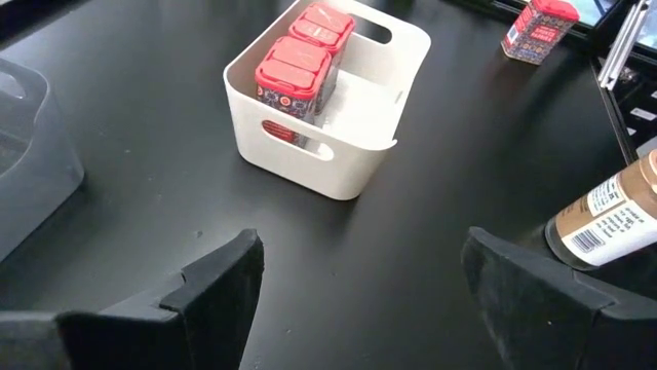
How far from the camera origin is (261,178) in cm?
29.7

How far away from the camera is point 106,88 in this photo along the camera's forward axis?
317mm

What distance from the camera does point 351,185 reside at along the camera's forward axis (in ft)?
0.907

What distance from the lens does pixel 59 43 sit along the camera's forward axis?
1.103 ft

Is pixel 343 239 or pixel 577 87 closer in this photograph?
pixel 343 239

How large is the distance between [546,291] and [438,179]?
283mm

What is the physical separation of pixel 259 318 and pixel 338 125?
20.5cm

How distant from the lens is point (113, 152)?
11.00 inches

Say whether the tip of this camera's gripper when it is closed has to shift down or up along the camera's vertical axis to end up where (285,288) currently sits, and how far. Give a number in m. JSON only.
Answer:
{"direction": "down", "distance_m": 0.055}

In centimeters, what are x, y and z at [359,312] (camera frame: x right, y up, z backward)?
(2.1, -9.3, -24.7)

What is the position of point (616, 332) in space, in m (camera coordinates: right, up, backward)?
(0.047, -0.024, -0.054)

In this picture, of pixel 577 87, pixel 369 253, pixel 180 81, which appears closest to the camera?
pixel 369 253

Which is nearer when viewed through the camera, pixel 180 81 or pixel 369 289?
pixel 369 289

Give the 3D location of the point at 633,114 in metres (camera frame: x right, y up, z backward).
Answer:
(0.619, 0.151, -0.673)

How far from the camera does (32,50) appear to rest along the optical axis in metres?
0.324

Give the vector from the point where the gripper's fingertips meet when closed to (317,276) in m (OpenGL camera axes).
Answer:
(-0.021, -0.049, -0.146)

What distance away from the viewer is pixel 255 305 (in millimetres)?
97

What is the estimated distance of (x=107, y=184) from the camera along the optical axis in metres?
0.262

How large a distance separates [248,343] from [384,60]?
0.315 meters

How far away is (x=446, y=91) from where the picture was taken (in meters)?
0.436

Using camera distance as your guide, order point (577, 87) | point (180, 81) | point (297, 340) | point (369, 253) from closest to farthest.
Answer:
1. point (297, 340)
2. point (369, 253)
3. point (180, 81)
4. point (577, 87)

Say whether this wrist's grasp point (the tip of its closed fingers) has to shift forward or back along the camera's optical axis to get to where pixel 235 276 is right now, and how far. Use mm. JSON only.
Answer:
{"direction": "back", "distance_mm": 28}

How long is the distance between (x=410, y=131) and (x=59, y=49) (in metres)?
0.374

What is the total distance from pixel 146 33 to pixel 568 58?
0.663 metres

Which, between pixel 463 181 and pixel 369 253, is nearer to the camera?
pixel 369 253

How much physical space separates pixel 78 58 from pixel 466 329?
439mm

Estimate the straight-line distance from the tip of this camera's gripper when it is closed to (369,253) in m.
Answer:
0.172
